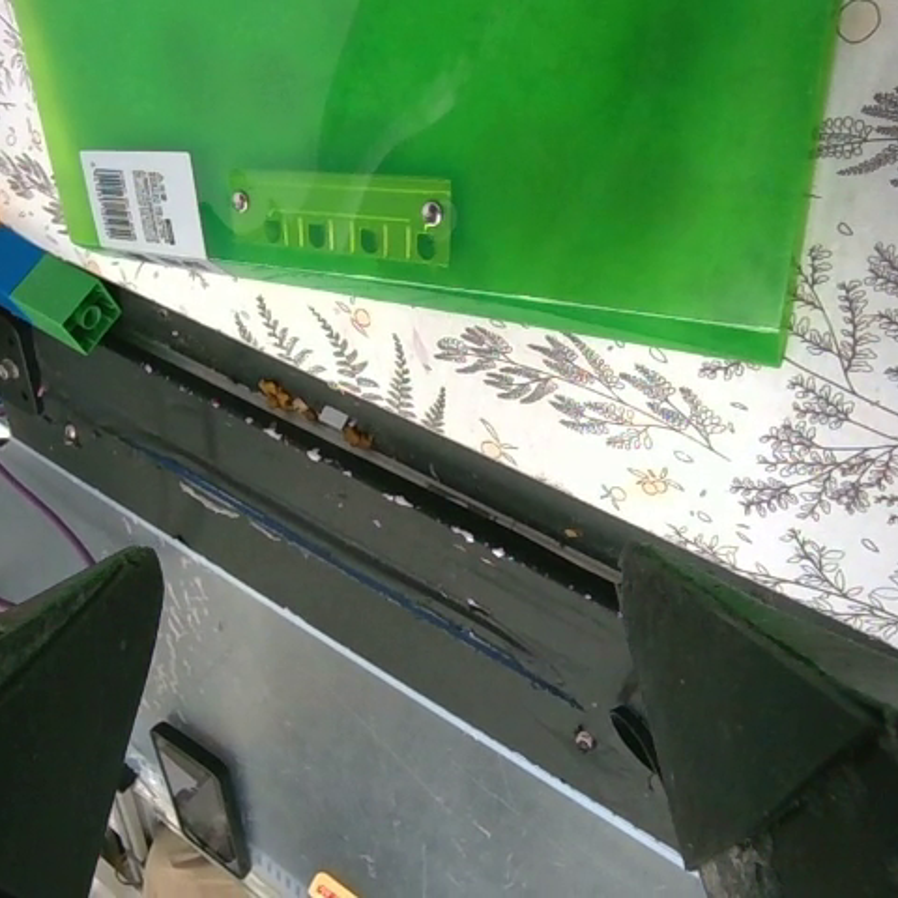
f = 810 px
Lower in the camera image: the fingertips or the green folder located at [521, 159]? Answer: The fingertips
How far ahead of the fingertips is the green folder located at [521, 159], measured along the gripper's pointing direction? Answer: 14.8 centimeters
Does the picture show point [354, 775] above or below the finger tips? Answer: Below
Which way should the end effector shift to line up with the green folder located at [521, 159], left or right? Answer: Right
